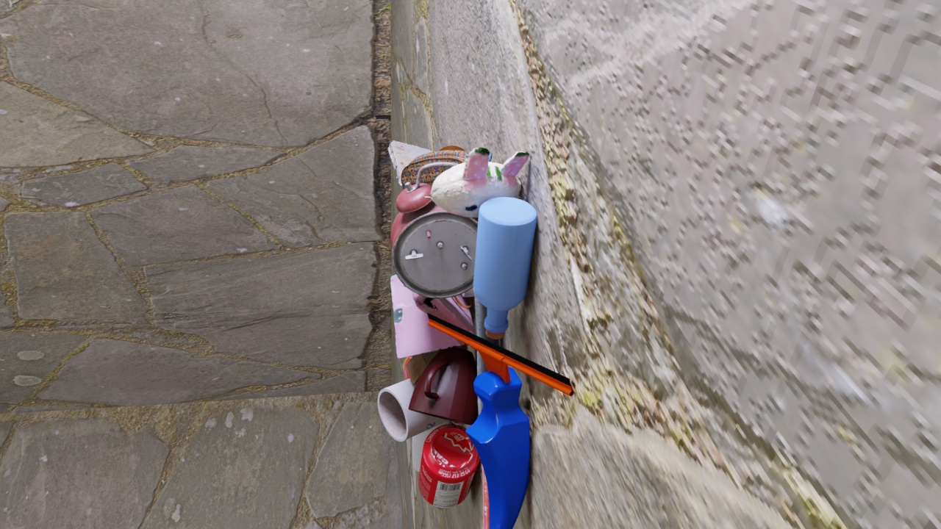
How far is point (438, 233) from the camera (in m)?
0.791
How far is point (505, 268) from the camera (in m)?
0.561
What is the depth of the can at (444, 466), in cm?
90.7
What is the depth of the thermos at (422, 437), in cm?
115.3
